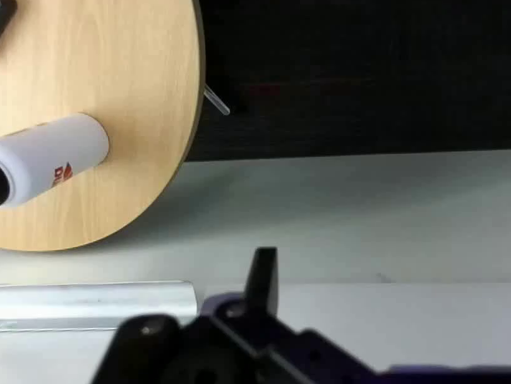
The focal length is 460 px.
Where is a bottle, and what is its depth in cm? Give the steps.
Pixel: (22, 163)
Endpoints: (5, 135), (29, 199)
Apparent size = sqrt((29 - 5)^2 + (199 - 135)^2) = 68 px
Actual size: about 8.9 cm
Depth = focal length * actual size / apparent size = 460 * 8.9 / 68 = 60.2 cm
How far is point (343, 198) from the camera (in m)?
1.089
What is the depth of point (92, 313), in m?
0.663
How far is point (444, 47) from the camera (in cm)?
136.2
